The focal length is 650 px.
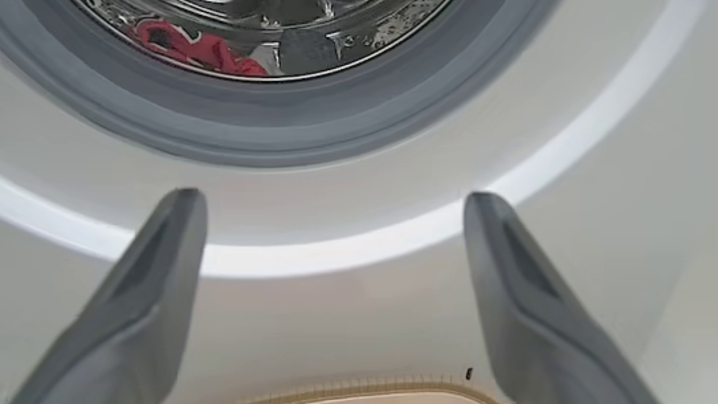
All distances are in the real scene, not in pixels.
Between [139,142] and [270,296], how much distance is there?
131mm

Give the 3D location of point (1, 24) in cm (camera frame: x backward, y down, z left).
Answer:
(-29.0, -8.2, 16.8)

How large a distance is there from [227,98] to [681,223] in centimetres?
29.9

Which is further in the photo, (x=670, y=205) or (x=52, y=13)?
(x=670, y=205)

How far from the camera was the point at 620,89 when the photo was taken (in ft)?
1.165

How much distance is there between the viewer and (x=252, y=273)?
0.405 m

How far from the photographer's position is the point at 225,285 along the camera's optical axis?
1.332ft

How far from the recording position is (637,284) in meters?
0.465

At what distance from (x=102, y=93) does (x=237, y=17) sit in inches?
3.36

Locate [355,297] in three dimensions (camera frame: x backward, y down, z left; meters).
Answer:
(-0.430, 0.061, 0.002)

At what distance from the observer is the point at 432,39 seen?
0.350m

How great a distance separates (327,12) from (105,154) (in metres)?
0.146

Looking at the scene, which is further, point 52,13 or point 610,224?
point 610,224

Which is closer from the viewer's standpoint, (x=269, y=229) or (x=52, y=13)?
(x=52, y=13)

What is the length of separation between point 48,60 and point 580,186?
30.2 cm

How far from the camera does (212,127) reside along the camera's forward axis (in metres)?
0.354

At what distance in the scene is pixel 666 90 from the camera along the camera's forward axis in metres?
0.349

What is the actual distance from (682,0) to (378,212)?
0.681 feet

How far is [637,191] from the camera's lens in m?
0.400

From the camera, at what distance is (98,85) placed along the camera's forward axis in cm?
32.3

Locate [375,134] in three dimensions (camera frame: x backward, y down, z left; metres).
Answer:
(-0.362, -0.037, -0.009)
